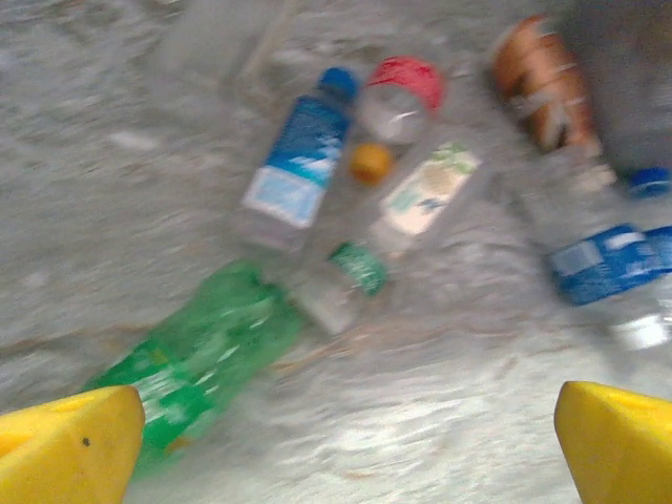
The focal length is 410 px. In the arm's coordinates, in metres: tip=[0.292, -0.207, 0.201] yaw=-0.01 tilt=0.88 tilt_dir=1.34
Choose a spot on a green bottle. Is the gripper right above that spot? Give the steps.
Green bottle: at (198, 356)
Going straight down, the gripper lands at: (270, 421)
Offset right in the picture ~ -0.042 m
Offset up in the picture ~ 0.029 m
Picture right, in the arm's axes = (cos(yaw), sin(yaw)) = (cos(-0.01), sin(-0.01)) = (1.000, -0.010)
Picture up, in the arm's axes = (-sin(yaw), cos(yaw)) = (0.010, 1.000)
Move = offset right * picture right + offset up * picture up = -0.042 * (1.000, -0.010) + 0.029 * (0.010, 1.000) = (-0.042, 0.029) m
New position = tip + move = (0.292, -0.207) + (-0.042, 0.029) = (0.250, -0.178) m
Length of the move = sqrt((-0.042)**2 + 0.029**2) = 0.051 m
Lined up (within 0.02 m)? 0.051 >= 0.02, so no
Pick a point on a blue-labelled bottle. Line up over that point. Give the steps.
Blue-labelled bottle: at (294, 169)
Going straight down, the gripper lands at: (270, 421)
Offset right in the picture ~ 0.000 m
Offset up in the picture ~ 0.145 m
Picture right, in the arm's axes = (cos(yaw), sin(yaw)) = (cos(-0.01), sin(-0.01)) = (1.000, -0.010)
Picture up, in the arm's axes = (-sin(yaw), cos(yaw)) = (0.010, 1.000)
Move = offset right * picture right + offset up * picture up = 0.000 * (1.000, -0.010) + 0.145 * (0.010, 1.000) = (0.001, 0.145) m
New position = tip + move = (0.292, -0.207) + (0.001, 0.145) = (0.293, -0.062) m
Length of the move = sqrt(0.001**2 + 0.145**2) = 0.145 m
Lined up before the move (within 0.02 m)? 0.145 >= 0.02, so no
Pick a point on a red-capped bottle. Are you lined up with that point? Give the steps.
Red-capped bottle: at (403, 89)
Going straight down, the gripper lands at: (270, 421)
Offset right in the picture ~ 0.074 m
Offset up in the picture ~ 0.222 m
Picture right, in the arm's axes = (cos(yaw), sin(yaw)) = (cos(-0.01), sin(-0.01)) = (1.000, -0.010)
Picture up, in the arm's axes = (-sin(yaw), cos(yaw)) = (0.010, 1.000)
Move = offset right * picture right + offset up * picture up = 0.074 * (1.000, -0.010) + 0.222 * (0.010, 1.000) = (0.076, 0.221) m
New position = tip + move = (0.292, -0.207) + (0.076, 0.221) = (0.368, 0.014) m
Length of the move = sqrt(0.076**2 + 0.221**2) = 0.234 m
Lined up (within 0.02 m)? 0.234 >= 0.02, so no
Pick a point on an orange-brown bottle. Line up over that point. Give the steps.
Orange-brown bottle: at (541, 85)
Going straight down, the gripper lands at: (270, 421)
Offset right in the picture ~ 0.208 m
Offset up in the picture ~ 0.270 m
Picture right, in the arm's axes = (cos(yaw), sin(yaw)) = (cos(-0.01), sin(-0.01)) = (1.000, -0.010)
Picture up, in the arm's axes = (-sin(yaw), cos(yaw)) = (0.010, 1.000)
Move = offset right * picture right + offset up * picture up = 0.208 * (1.000, -0.010) + 0.270 * (0.010, 1.000) = (0.211, 0.268) m
New position = tip + move = (0.292, -0.207) + (0.211, 0.268) = (0.503, 0.061) m
Length of the move = sqrt(0.211**2 + 0.268**2) = 0.341 m
Lined up before the move (within 0.02 m)? 0.341 >= 0.02, so no
